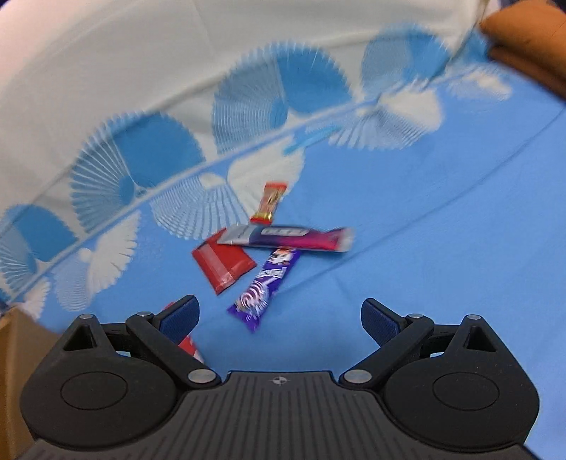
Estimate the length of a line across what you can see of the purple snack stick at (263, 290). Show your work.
True size: about 9.2 cm
Endpoints: (241, 320), (295, 249)
Size in the image = sqrt((295 - 241)^2 + (320 - 249)^2) = 89 px
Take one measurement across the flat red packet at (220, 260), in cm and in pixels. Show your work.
True size: about 5.4 cm
Endpoints: (203, 274), (239, 246)
Size in the image = sqrt((239 - 203)^2 + (274 - 246)^2) = 46 px
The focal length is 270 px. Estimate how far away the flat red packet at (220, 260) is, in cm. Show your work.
Depth = focal length * true size / size in the image = 270 * 5.4 / 46 = 31.7 cm
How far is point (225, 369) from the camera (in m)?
0.221
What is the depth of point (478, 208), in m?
0.238
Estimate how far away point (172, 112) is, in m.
0.371
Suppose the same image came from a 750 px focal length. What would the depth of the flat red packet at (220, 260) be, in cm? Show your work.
Depth = focal length * true size / size in the image = 750 * 5.4 / 46 = 88.0 cm
